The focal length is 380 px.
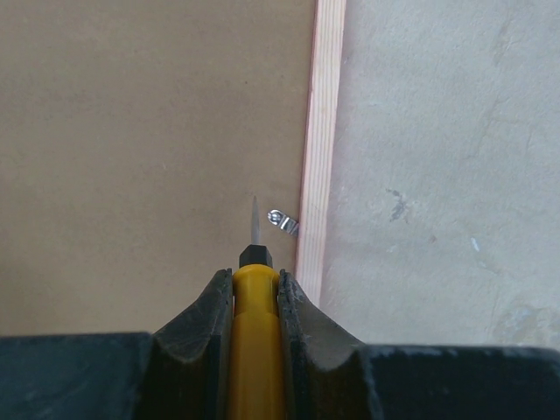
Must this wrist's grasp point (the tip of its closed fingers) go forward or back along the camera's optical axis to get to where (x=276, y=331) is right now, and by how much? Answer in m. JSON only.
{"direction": "back", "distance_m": 0.042}

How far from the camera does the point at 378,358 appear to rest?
34mm

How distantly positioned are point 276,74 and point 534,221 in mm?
178

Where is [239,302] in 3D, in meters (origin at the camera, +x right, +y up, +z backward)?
(-0.013, -0.029, -0.117)

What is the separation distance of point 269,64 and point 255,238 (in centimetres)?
9.4

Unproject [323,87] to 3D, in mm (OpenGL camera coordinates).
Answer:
(24, 69, -215)

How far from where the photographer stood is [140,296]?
213 mm

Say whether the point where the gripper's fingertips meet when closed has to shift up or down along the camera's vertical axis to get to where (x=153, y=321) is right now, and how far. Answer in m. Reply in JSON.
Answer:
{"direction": "down", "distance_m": 0.036}

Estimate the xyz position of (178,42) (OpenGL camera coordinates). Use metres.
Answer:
(-0.054, 0.088, -0.198)

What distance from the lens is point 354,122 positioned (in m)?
0.219

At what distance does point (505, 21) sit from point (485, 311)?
171 mm

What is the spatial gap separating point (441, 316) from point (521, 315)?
0.052m

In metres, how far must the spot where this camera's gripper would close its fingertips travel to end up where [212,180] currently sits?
0.080

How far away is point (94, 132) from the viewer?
0.200 meters

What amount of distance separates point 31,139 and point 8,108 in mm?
20

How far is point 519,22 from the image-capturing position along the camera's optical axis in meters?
0.219

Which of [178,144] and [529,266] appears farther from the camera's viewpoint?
[529,266]

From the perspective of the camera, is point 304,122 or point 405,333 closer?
point 304,122

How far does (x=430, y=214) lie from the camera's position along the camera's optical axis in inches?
9.05

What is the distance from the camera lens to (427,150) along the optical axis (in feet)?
0.736

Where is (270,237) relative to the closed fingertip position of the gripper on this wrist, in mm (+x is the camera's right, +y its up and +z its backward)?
(3, 13, -67)

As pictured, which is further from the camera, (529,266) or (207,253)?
(529,266)

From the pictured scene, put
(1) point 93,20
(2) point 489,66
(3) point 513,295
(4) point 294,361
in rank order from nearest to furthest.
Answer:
1. (4) point 294,361
2. (1) point 93,20
3. (2) point 489,66
4. (3) point 513,295

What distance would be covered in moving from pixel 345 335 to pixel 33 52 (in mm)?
211

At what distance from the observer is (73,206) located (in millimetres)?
204

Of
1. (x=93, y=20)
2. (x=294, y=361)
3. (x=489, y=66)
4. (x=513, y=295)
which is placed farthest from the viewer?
(x=513, y=295)

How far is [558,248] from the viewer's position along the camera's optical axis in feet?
0.784
